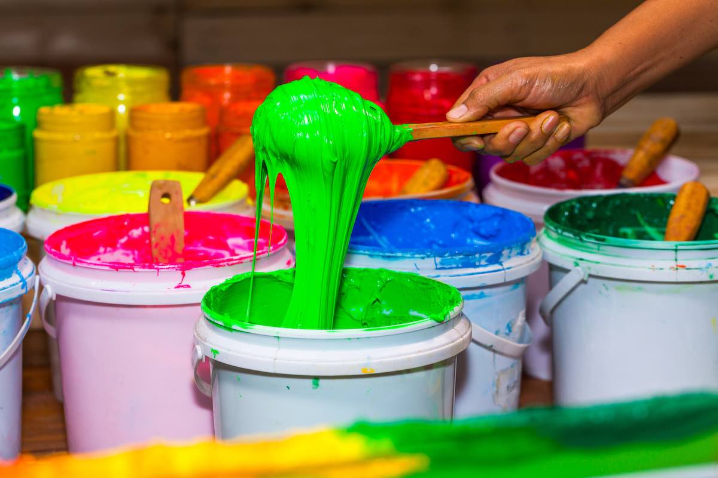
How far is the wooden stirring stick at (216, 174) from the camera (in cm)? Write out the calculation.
Opposite edges: (188, 204), (252, 140)
Physical size ~ 22.5 cm
Size in the image = sqrt((252 - 188)**2 + (204 - 140)**2) = 91 px
Focal length ~ 930 px
Distance from the camera = focal length * physical size / size in the image = 930 * 22.5 / 91 = 229.9 cm
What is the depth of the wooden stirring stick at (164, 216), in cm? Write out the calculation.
Opposite edges: (165, 179), (167, 263)
Physical size ~ 18.1 cm
Size in the image = sqrt((167 - 165)**2 + (263 - 179)**2) = 84 px
Distance from the camera = focal length * physical size / size in the image = 930 * 18.1 / 84 = 200.4 cm
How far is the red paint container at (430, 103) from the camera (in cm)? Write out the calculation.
Opposite edges: (427, 60), (427, 160)
Physical size ~ 32.2 cm
Size in the image = 160 - 60 = 100 px
Distance from the camera = focal length * physical size / size in the image = 930 * 32.2 / 100 = 299.5 cm
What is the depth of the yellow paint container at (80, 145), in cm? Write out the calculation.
Opposite edges: (33, 144), (118, 144)
Physical size ~ 23.2 cm
Size in the image = 118 - 33 = 85 px
Distance from the camera = focal length * physical size / size in the image = 930 * 23.2 / 85 = 253.8 cm
